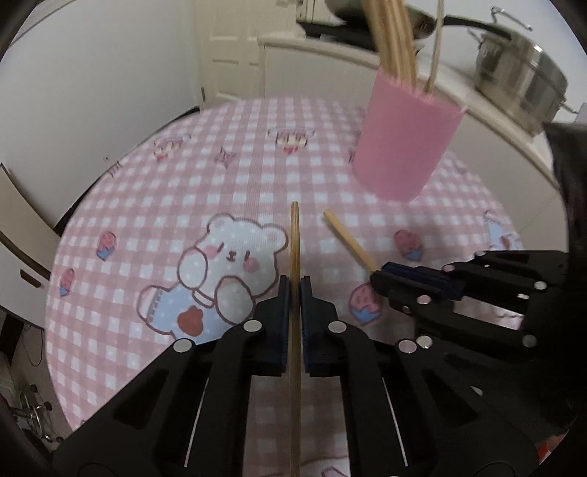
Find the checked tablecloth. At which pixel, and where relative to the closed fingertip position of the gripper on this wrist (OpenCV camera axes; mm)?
(146, 206), offset (-141, -54, 52)

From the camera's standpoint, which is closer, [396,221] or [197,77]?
[396,221]

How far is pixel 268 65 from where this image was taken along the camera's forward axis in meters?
0.443

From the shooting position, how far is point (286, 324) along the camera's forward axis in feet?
0.270

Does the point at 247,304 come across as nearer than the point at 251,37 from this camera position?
Yes

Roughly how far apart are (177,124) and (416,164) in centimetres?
29.6

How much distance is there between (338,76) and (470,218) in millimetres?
366

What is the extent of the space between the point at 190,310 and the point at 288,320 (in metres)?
0.087

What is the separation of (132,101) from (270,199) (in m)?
1.440

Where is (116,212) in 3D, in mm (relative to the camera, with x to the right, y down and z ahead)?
(-179, -13, 176)

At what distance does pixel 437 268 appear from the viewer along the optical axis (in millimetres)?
163

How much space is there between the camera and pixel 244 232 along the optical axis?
17.3 cm

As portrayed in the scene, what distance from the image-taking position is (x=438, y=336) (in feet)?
0.263

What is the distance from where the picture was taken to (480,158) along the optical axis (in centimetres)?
32.3

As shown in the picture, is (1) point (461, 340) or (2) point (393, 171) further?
(2) point (393, 171)

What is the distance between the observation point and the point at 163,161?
21.7 cm

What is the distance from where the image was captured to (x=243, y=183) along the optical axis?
20.2 centimetres

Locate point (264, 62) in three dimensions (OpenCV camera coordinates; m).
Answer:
(-0.076, -0.395, 0.444)
